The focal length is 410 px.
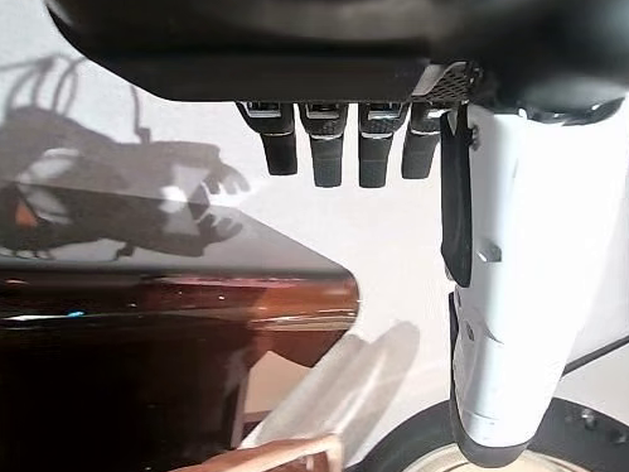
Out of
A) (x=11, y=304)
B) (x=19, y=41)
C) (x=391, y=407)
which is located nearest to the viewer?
(x=11, y=304)

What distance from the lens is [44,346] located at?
0.24 meters

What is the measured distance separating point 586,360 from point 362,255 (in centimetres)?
94.2

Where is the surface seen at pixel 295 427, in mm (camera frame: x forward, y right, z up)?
(752, -32, -341)

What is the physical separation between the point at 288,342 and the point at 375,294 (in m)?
0.51

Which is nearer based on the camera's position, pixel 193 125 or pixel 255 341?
pixel 255 341

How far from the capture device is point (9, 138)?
531mm

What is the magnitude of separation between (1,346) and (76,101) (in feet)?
1.41

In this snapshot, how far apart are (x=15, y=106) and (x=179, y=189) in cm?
21.7

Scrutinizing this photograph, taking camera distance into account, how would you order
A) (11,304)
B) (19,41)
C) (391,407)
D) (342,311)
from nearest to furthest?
(11,304) → (342,311) → (19,41) → (391,407)

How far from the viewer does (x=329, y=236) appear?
76.4cm

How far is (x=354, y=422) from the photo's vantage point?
0.81 meters

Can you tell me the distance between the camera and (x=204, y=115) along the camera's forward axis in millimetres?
636

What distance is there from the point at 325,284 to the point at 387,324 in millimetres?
546

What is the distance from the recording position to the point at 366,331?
81.9 centimetres

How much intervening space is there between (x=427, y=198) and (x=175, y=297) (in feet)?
2.29

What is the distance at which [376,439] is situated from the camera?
83.2 centimetres

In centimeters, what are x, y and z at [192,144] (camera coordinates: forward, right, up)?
(63.2, -18.7, 14.1)

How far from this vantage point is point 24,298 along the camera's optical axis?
233mm

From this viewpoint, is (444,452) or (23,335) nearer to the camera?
(23,335)

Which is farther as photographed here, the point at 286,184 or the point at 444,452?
the point at 286,184

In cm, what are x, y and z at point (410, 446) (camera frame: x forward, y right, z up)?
(50.3, 11.8, -25.8)

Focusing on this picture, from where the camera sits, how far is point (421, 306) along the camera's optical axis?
2.893 ft
